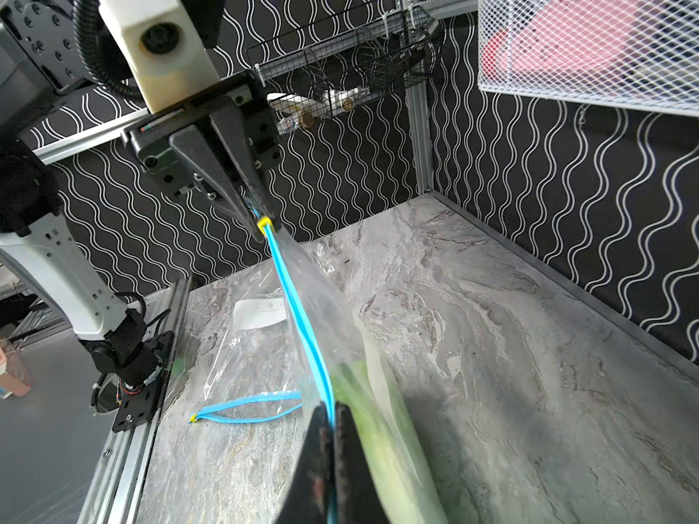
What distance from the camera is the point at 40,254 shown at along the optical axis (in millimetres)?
361

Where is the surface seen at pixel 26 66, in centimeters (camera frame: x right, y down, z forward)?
(-28.8, -16.3, 24.4)

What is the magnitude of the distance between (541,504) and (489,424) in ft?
0.258

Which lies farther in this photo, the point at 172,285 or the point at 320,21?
the point at 172,285

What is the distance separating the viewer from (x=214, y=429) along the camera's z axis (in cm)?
45.4

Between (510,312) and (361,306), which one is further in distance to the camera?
(361,306)

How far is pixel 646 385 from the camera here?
37.0cm

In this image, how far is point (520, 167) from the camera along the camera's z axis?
552mm

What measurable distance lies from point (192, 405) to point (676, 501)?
614 mm

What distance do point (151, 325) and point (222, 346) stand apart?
23.9 centimetres

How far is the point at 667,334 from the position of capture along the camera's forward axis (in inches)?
16.47

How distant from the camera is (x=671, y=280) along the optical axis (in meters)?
0.398

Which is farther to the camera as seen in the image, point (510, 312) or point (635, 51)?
point (510, 312)

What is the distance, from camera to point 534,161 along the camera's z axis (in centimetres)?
52.1

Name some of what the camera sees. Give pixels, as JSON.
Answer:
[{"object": "chinese cabbages", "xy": [382, 431]}]

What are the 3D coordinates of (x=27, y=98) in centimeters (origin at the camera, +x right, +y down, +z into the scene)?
(-30.4, -14.4, 25.9)

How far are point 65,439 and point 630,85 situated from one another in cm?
89.1

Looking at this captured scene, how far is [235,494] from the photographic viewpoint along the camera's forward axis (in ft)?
1.243
